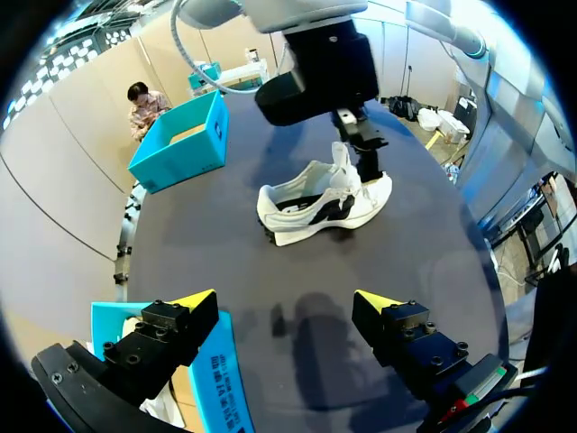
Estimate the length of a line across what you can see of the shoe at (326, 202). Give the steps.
Physical span ~ 13.0 cm
Endpoints: (305, 168), (340, 226)
Span in the image = sqrt((340 - 305)**2 + (226 - 168)**2) = 68 px
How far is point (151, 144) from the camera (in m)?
0.56
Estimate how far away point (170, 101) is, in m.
2.15
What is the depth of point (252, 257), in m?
0.38
